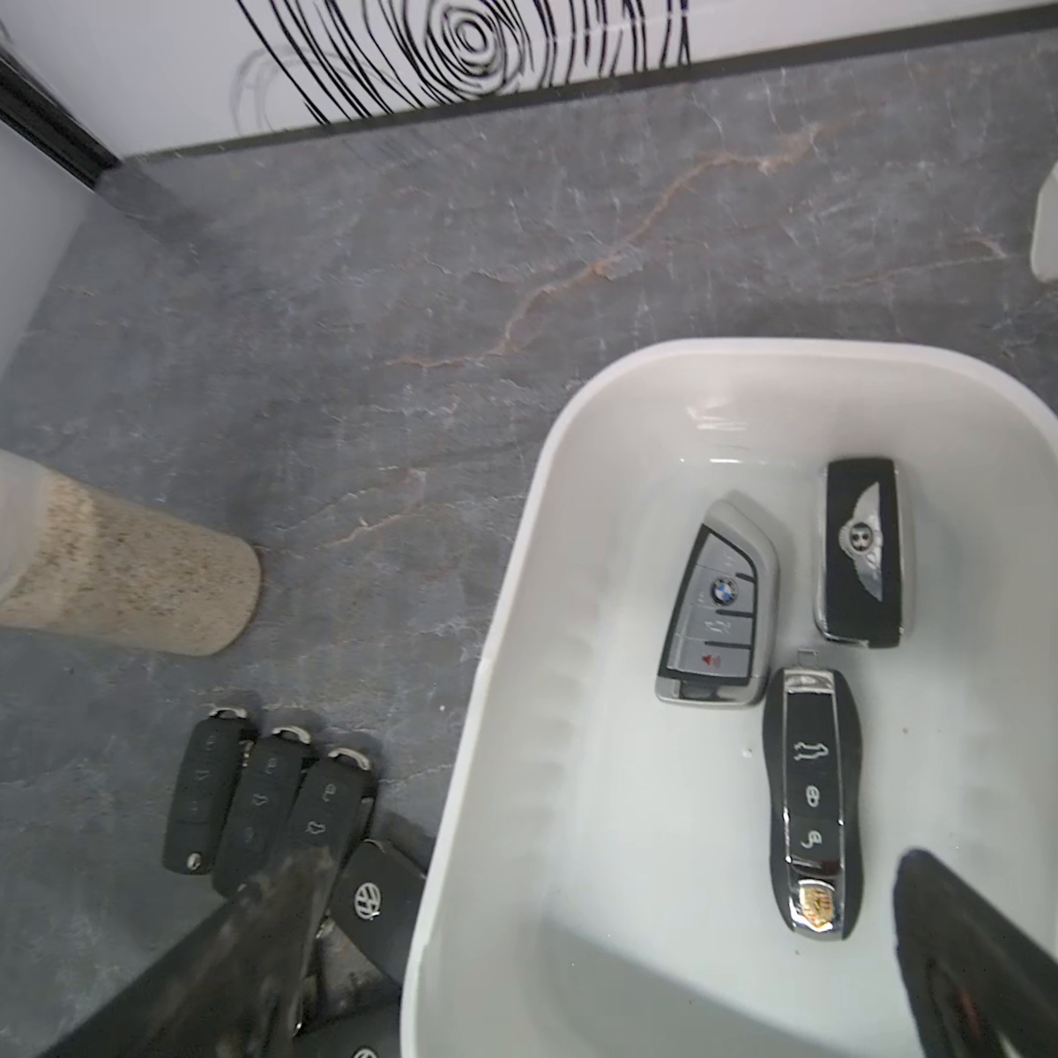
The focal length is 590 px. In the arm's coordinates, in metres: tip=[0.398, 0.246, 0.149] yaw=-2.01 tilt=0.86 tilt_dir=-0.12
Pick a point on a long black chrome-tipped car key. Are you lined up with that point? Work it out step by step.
Long black chrome-tipped car key: at (815, 795)
Where the gripper would land if lowered vertically: (735, 802)
Offset right in the image ≈ 0.028 m
Offset up in the image ≈ 0.004 m
Image right, in the arm's axes = (cos(yaw), sin(yaw)) = (cos(-2.01), sin(-2.01)) = (-0.425, -0.905)
Image up, in the arm's axes = (-sin(yaw), cos(yaw)) = (0.905, -0.425)
Move = offset right × image right + offset up × image up = 0.028 × (-0.425, -0.905) + 0.004 × (0.905, -0.425) = (-0.008, -0.027) m
Target = tip + move = (0.398, 0.246) + (-0.008, -0.027) = (0.390, 0.219) m
Distance to move = √((-0.008)² + (-0.027)²) = 0.028 m
Lined up (within 0.02 m)? 0.028 ≥ 0.02, so no
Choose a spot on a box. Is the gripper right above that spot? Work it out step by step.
Box: at (510, 643)
Where the gripper would land if lowered vertically: (735, 802)
Offset right in the image ≈ -0.066 m
Offset up in the image ≈ 0.049 m
Image right, in the arm's axes = (cos(yaw), sin(yaw)) = (cos(-2.01), sin(-2.01)) = (-0.425, -0.905)
Image up, in the arm's axes = (-sin(yaw), cos(yaw)) = (0.905, -0.425)
Move = offset right × image right + offset up × image up = -0.066 × (-0.425, -0.905) + 0.049 × (0.905, -0.425) = (0.072, 0.039) m
Target = tip + move = (0.398, 0.246) + (0.072, 0.039) = (0.470, 0.285) m
Distance to move = √(0.072² + 0.039²) = 0.082 m
Lined up (within 0.02 m)? 0.082 ≥ 0.02, so no
